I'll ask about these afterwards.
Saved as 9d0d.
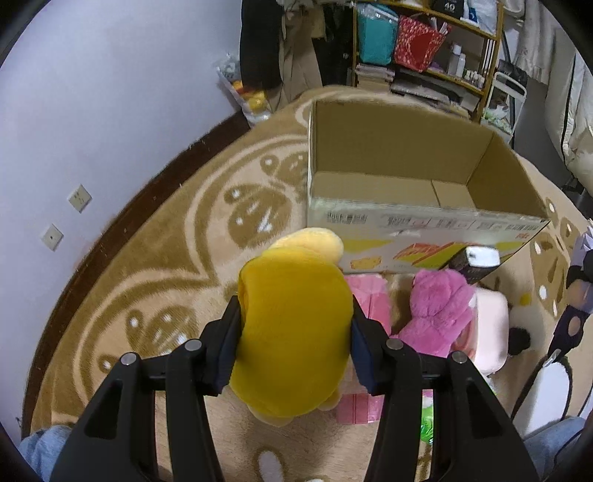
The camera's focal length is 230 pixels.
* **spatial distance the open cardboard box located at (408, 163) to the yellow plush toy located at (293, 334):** 27 cm
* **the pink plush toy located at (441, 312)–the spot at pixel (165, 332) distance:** 27 cm
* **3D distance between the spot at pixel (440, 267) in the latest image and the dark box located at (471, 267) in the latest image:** 5 cm
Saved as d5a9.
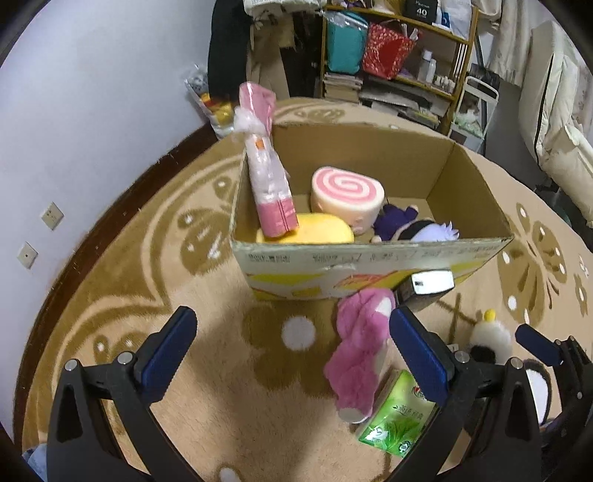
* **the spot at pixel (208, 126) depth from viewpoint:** 117 cm
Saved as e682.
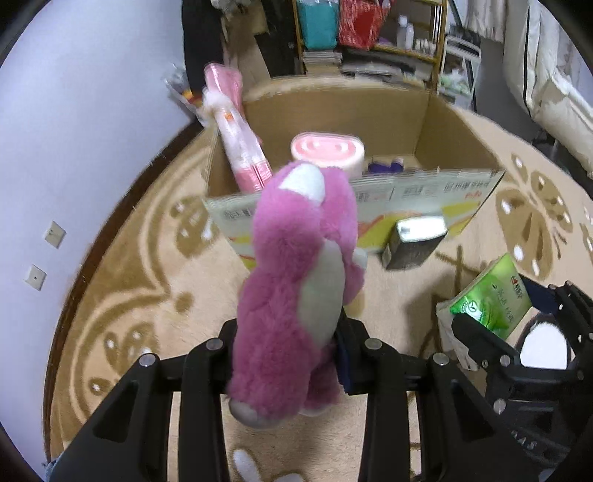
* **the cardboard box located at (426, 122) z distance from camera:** 23 cm
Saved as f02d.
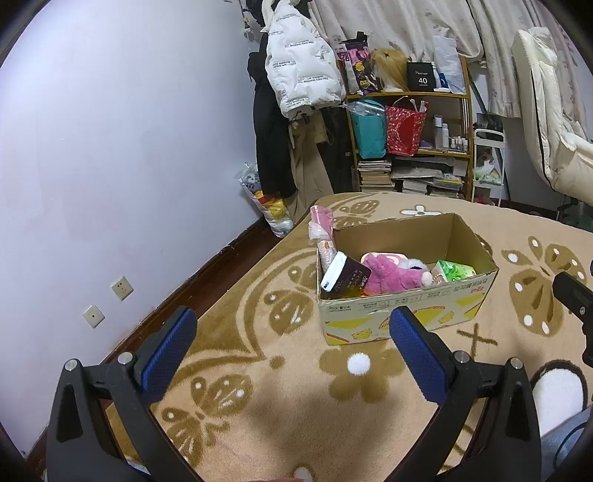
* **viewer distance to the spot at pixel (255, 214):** 150 cm
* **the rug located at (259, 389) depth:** 27 cm
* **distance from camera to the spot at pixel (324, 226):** 32 cm
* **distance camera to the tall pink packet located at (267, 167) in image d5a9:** 18 cm
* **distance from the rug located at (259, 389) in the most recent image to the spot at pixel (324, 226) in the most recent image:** 25 cm
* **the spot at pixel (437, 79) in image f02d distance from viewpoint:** 78 cm
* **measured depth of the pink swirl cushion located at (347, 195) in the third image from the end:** 23 cm
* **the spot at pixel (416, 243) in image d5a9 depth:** 13 cm
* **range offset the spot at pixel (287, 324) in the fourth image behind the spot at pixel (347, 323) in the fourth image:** 10 cm
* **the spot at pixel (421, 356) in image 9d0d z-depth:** 7 cm
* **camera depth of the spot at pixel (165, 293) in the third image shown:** 24 cm
